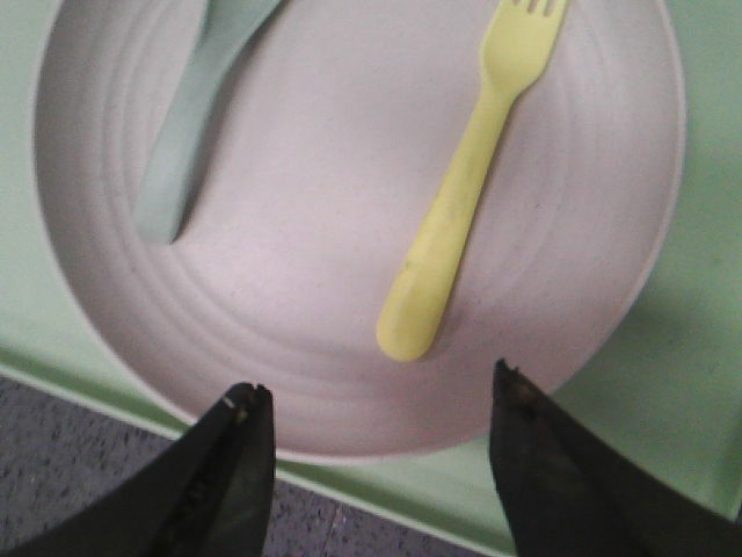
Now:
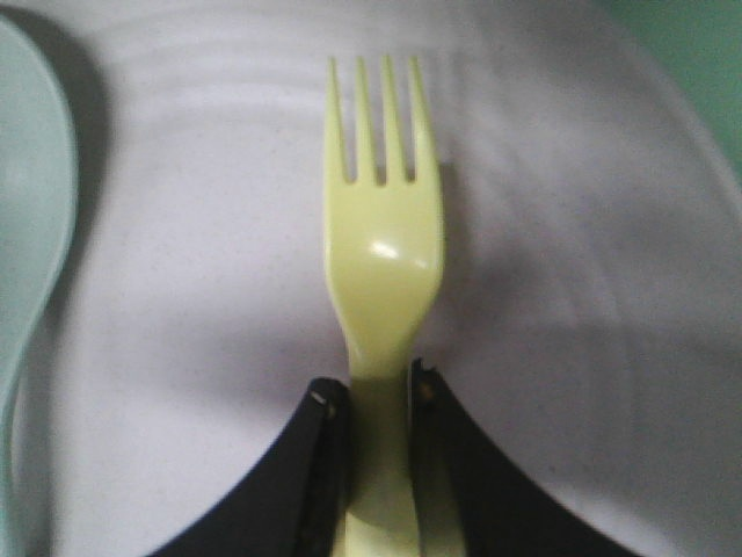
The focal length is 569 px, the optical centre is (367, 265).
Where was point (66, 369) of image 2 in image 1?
[243, 81]
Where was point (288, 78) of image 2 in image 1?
out of view
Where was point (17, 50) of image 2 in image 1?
out of view
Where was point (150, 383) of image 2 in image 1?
[295, 100]
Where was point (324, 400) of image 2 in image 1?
on the gripper
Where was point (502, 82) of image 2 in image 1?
out of view
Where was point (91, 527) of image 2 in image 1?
[226, 192]
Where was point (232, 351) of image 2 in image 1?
[352, 89]
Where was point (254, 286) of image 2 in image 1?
[377, 50]
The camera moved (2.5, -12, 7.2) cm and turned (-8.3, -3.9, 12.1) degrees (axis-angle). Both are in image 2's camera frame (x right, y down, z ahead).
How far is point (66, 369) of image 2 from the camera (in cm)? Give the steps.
Match in image 1: (243, 81)
Lens distortion: small
Without the rotation = (243, 81) rotated by (8.3, 3.9, -12.1) degrees = (231, 17)
Parallax in y = 17 - 369 = -352 px
Pixels from centre = 17 - 265 = -248 px
Depth = (focal length · move down - pixels from centre · move ahead) / parallax = (569 · (-12) - (-248) · 7.2) / (-352) = (-6828 - (-1785.6)) / (-352) = -5042.4 / (-352) = 14.3 cm
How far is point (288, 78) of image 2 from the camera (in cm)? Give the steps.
Match in image 1: out of view, so can't triangulate
Depth by eye ≈ 12.4 cm
